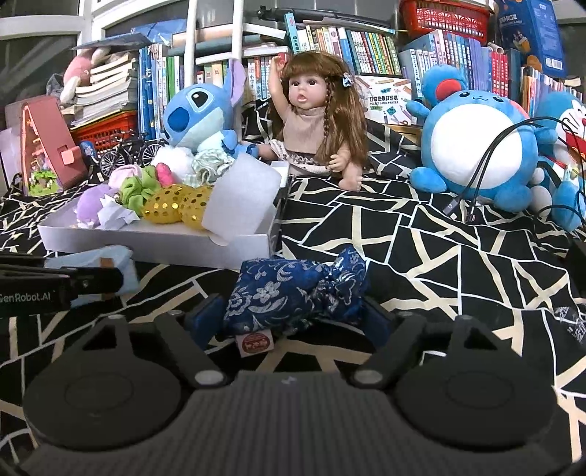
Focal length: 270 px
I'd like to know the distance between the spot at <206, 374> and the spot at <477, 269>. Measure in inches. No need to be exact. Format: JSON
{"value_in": 10}
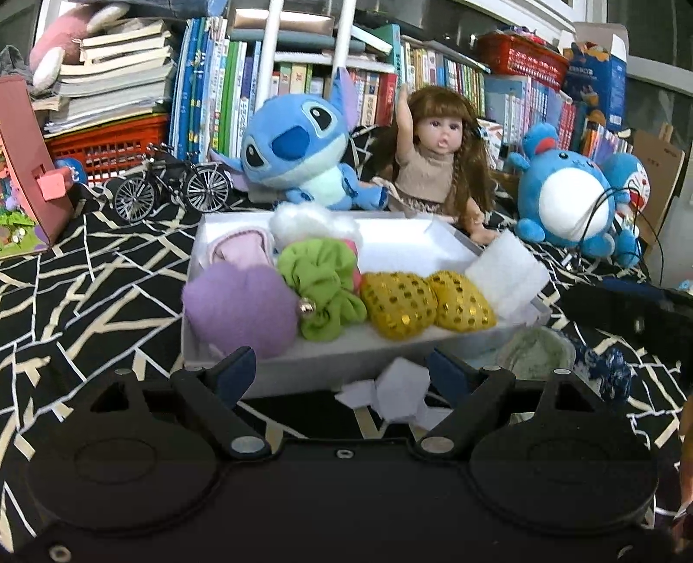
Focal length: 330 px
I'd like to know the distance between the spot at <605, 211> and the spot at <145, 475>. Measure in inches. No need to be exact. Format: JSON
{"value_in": 26}
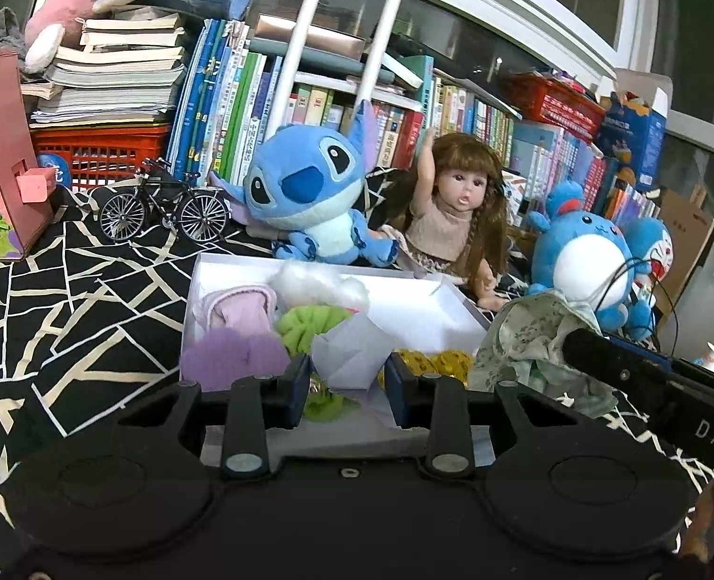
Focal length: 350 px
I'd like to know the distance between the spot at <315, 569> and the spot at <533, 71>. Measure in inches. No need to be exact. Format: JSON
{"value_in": 32}
